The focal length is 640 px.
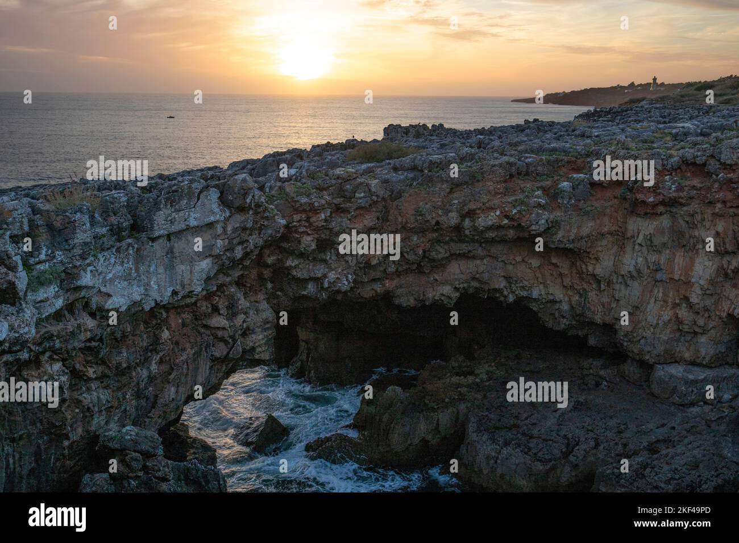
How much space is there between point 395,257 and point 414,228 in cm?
123

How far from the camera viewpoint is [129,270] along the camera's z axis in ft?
52.5

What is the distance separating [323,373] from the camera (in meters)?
29.1

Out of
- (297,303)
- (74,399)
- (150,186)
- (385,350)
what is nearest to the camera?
(74,399)

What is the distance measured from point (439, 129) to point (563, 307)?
64.2 ft

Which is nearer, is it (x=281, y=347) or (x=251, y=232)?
(x=251, y=232)

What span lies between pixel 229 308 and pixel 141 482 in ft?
20.4

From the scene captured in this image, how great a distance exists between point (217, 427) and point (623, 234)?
17067 mm

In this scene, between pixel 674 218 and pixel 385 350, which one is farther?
pixel 385 350

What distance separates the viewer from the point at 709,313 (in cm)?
2119

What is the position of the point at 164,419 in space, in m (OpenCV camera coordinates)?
(-6.02, 4.34, 18.61)

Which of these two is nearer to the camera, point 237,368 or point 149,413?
point 149,413

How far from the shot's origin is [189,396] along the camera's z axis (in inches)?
767

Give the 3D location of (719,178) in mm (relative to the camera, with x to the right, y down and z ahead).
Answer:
(11156, -2959, 20219)

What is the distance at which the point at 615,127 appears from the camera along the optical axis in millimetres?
29203

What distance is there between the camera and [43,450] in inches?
595

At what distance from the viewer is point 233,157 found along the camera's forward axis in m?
76.7

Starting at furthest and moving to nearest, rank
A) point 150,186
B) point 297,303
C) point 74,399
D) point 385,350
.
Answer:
point 385,350
point 297,303
point 150,186
point 74,399

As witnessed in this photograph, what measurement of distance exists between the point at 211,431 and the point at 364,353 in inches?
301

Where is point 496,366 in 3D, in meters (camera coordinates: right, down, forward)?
(4.92, 3.68, 24.58)

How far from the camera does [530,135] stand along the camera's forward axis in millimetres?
29234

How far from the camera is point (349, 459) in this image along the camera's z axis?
73.3 feet

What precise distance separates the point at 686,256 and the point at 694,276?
71 centimetres
